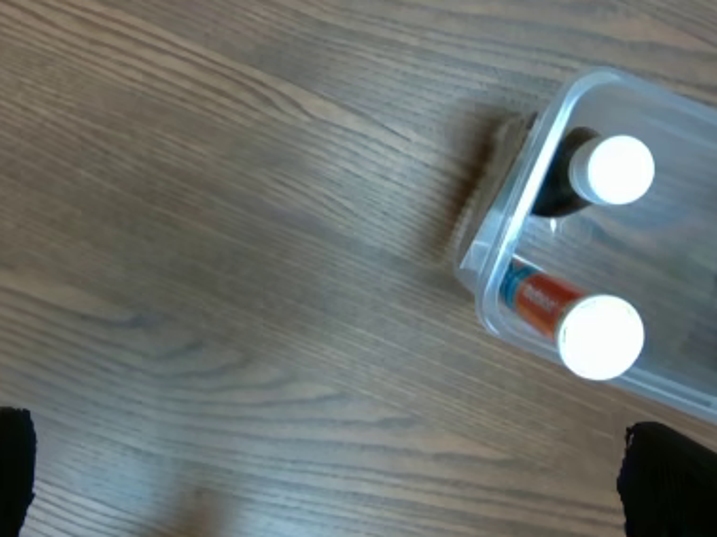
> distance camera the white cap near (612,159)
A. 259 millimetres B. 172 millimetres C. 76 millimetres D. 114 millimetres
A
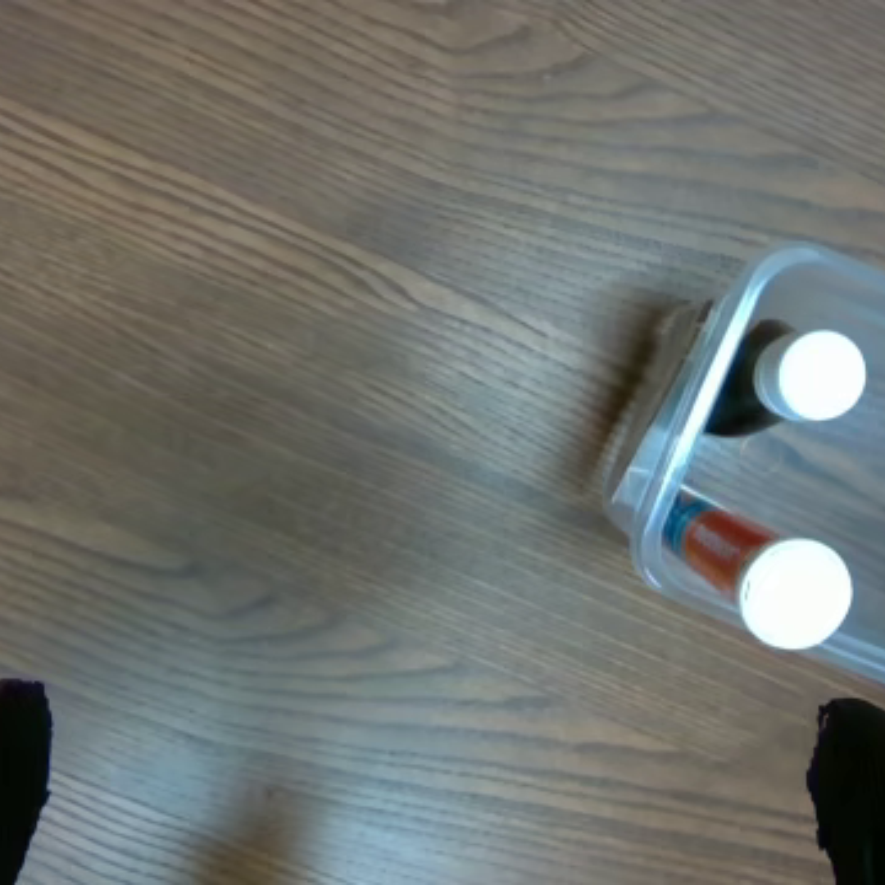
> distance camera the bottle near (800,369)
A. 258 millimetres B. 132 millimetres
A
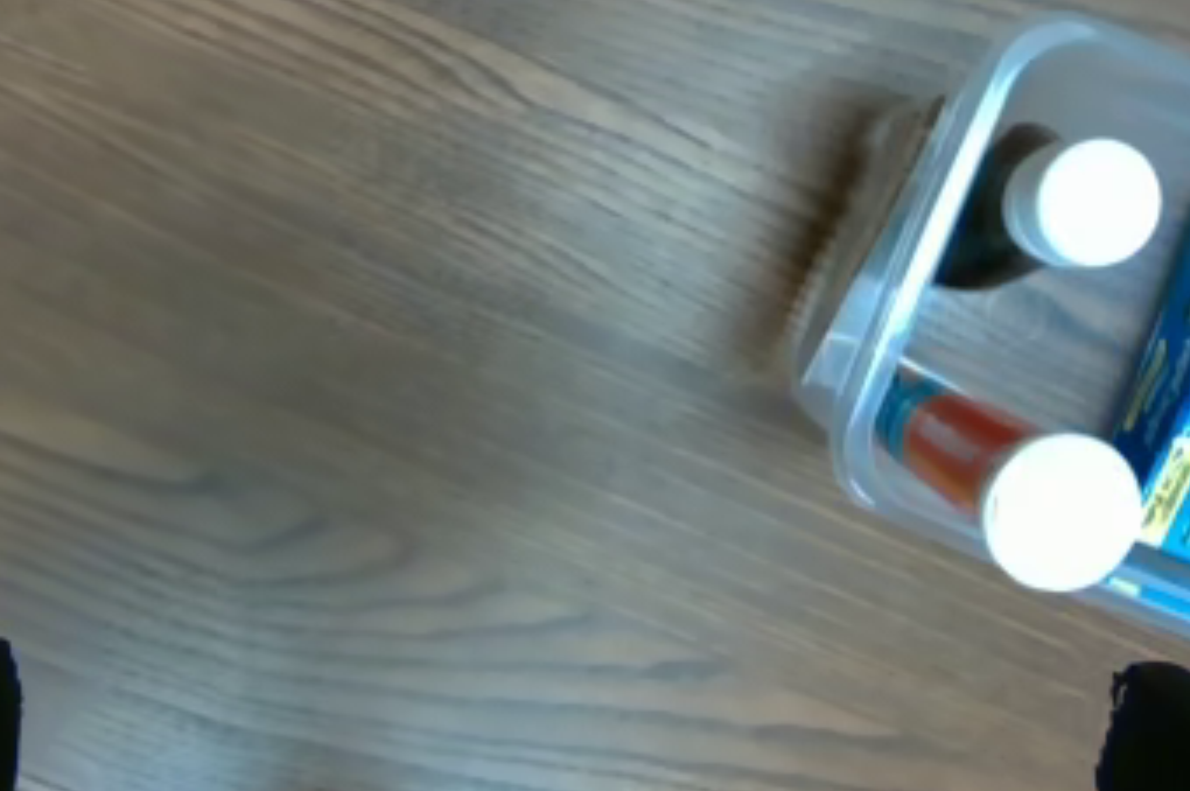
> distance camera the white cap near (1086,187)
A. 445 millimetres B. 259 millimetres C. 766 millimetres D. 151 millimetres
B
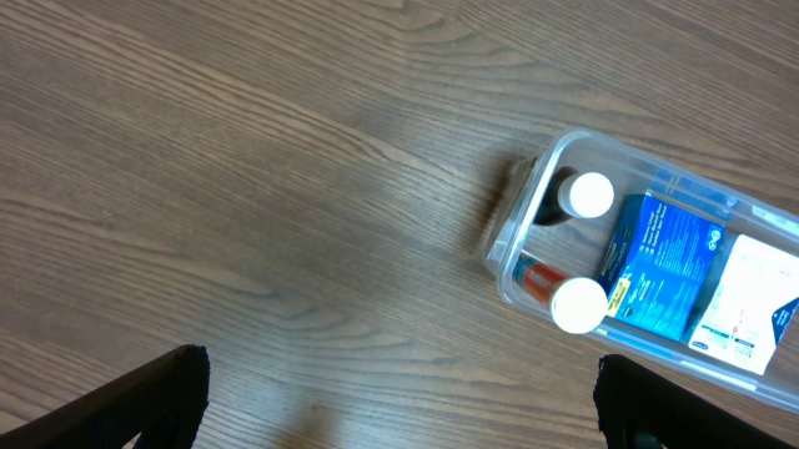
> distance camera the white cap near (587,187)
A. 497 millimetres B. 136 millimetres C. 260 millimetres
C
